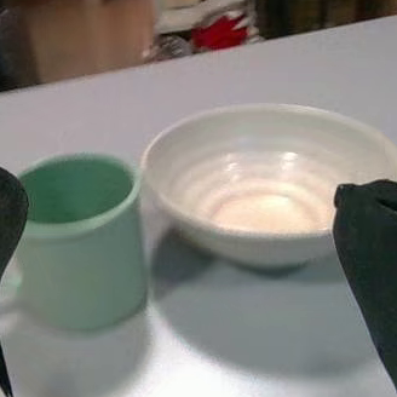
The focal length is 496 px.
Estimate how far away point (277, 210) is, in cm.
35.1
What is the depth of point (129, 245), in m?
0.28
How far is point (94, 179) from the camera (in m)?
0.32
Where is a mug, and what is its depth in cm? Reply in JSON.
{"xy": [79, 237], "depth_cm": 25.7}
